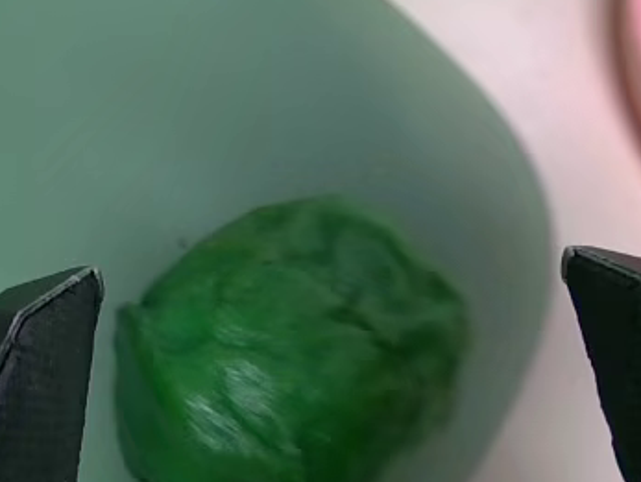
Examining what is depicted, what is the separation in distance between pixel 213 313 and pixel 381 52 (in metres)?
0.114

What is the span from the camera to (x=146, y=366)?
0.107 m

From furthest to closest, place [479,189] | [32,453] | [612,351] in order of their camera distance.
1. [479,189]
2. [612,351]
3. [32,453]

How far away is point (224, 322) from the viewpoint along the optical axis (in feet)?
0.366

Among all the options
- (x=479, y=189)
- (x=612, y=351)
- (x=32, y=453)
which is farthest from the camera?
(x=479, y=189)

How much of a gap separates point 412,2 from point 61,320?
0.535 ft

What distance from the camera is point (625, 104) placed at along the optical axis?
21.2 centimetres

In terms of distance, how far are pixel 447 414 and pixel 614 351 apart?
0.166 ft

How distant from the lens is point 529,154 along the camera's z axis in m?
0.199

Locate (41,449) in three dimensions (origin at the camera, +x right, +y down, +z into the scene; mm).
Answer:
(-29, 22, 74)

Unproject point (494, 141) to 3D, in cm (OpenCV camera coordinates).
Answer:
(4.6, -2.7, 19.8)

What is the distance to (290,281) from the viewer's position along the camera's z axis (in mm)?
117

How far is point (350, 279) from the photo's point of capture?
0.120 m

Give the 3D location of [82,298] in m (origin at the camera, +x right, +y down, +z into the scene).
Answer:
(-0.030, 0.007, 0.091)

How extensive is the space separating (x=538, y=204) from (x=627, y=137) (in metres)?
0.038

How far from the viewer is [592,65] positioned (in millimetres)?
217

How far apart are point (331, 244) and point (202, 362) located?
3.0 cm

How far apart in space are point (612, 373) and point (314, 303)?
4.4 cm

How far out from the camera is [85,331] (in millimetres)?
92

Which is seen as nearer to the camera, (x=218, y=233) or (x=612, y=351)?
(x=612, y=351)

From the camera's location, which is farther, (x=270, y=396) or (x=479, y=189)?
(x=479, y=189)

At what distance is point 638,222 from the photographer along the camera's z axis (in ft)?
0.655
